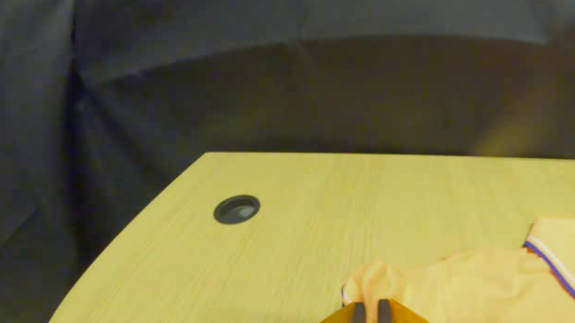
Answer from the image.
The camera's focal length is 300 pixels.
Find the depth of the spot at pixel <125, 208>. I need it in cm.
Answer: Approximately 71.7 centimetres.
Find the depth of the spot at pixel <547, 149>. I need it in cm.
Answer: The depth is 28.6 centimetres.
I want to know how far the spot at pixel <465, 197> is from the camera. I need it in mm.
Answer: The spot at pixel <465, 197> sits about 259 millimetres away.
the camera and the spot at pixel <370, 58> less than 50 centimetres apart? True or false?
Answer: True.
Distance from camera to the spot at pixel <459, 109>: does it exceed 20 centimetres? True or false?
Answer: True.
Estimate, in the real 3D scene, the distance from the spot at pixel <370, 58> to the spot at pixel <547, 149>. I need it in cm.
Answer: Somewhere around 27.9 centimetres.
